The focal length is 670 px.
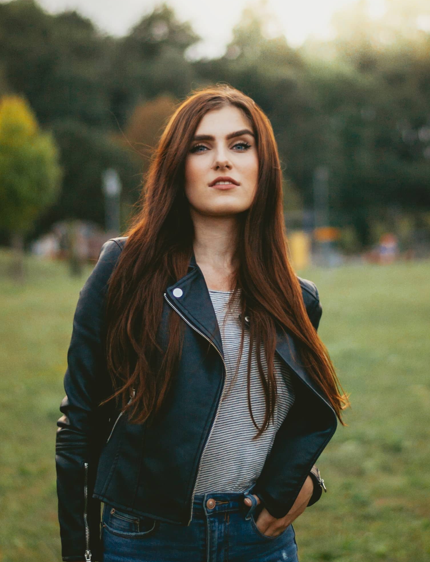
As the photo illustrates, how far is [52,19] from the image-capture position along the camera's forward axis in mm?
41457

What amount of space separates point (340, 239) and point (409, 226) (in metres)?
4.62

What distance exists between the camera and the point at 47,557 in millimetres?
4138

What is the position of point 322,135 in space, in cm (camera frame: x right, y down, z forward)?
(814, -1096, 5031)

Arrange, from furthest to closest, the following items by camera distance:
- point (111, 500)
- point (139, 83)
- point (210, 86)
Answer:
point (139, 83)
point (210, 86)
point (111, 500)

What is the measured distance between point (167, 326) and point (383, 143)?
5473 centimetres

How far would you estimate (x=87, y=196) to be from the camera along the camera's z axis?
35.5m

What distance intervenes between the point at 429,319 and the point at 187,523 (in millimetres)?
12192

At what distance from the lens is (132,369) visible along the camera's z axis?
6.14 ft

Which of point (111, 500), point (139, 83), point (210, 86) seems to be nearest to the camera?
point (111, 500)

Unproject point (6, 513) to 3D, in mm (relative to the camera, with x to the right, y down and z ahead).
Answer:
(-1452, 1614, 4789)

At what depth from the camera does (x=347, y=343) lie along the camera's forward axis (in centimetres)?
1071

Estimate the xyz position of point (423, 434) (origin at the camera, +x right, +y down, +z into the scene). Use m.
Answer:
(2.00, 1.47, 6.48)

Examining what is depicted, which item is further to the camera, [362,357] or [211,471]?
[362,357]

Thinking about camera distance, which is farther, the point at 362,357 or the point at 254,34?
the point at 254,34

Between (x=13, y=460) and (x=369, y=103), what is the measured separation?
5090 cm

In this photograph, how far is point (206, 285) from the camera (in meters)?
1.94

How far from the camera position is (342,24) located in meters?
52.9

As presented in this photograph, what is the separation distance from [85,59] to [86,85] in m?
3.14

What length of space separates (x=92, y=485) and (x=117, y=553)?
19 centimetres

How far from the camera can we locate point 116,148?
3690cm

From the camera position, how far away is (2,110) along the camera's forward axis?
24581mm
